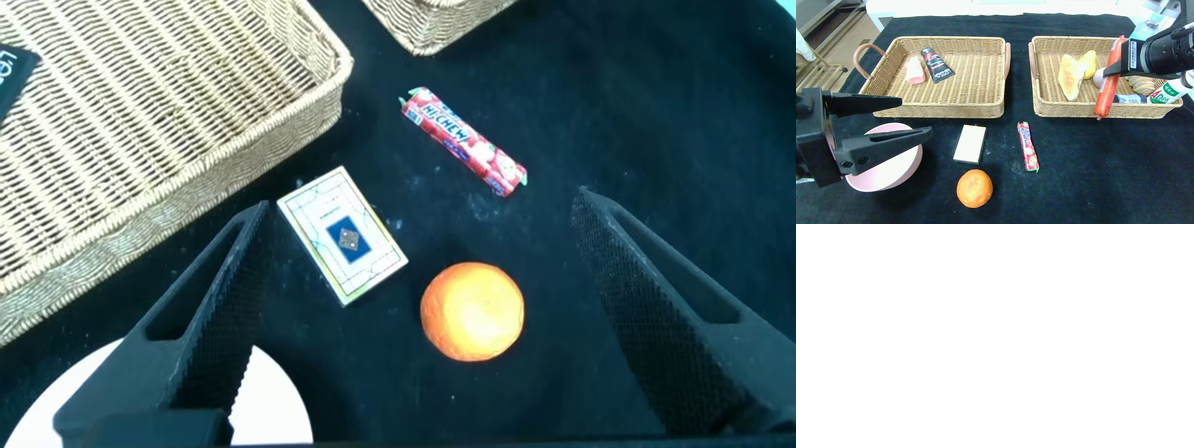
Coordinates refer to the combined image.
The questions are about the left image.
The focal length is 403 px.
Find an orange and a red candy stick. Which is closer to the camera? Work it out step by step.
Orange: pixel (471, 312), depth ≈ 26.1 cm
Red candy stick: pixel (463, 141), depth ≈ 35.5 cm
Depths: 26.1 < 35.5
Closer to the camera: orange
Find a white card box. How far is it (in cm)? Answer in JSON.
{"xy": [342, 237], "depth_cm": 30.9}
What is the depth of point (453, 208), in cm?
35.4
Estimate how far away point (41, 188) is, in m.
0.282
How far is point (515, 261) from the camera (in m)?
0.351
